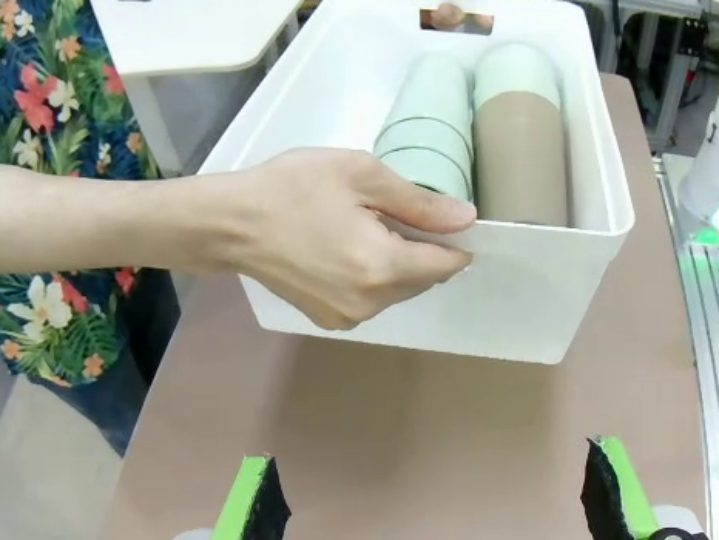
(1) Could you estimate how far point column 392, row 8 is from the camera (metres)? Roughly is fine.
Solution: approx. 0.54m
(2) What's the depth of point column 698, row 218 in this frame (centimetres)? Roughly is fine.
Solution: approx. 86cm
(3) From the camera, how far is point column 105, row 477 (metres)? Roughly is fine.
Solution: approx. 1.48m
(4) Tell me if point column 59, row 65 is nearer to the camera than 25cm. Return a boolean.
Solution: false
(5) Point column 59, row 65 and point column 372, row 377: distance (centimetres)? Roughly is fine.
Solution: approx. 46cm
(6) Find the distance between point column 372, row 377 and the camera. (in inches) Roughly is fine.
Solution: approx. 23in
